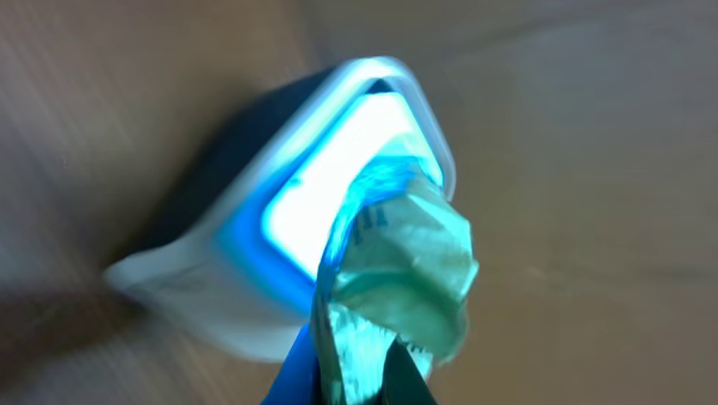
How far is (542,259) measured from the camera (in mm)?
253

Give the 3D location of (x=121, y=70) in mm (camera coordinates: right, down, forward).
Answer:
(-95, -53, 156)

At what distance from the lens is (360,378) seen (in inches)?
2.61

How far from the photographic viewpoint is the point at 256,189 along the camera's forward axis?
12.6 centimetres

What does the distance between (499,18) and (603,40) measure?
52 millimetres

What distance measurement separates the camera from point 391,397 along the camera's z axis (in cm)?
6.2

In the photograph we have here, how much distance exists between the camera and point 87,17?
5.79 inches

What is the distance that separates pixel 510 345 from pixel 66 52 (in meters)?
0.322

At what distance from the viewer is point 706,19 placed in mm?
163

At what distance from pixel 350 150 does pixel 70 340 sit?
121 millimetres

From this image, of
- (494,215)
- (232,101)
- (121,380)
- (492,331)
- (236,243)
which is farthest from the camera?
(492,331)

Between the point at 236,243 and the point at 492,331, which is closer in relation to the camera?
the point at 236,243

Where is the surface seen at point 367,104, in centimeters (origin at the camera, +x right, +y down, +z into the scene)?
(0.3, -3.6, 14.2)

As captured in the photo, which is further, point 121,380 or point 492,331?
point 492,331

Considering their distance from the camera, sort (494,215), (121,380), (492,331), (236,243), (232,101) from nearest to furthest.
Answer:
(236,243) < (121,380) < (232,101) < (494,215) < (492,331)

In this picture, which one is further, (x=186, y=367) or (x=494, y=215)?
(x=494, y=215)

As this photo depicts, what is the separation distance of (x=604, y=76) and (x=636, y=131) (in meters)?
0.032

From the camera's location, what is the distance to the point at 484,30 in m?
0.212

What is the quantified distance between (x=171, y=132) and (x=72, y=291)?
7.3 centimetres

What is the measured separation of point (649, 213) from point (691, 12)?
0.322 ft

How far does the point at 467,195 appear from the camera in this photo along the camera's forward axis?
0.263 meters

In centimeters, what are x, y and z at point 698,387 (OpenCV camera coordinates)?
(20.9, 11.4, 23.4)

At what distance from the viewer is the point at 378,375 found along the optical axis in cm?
6.8
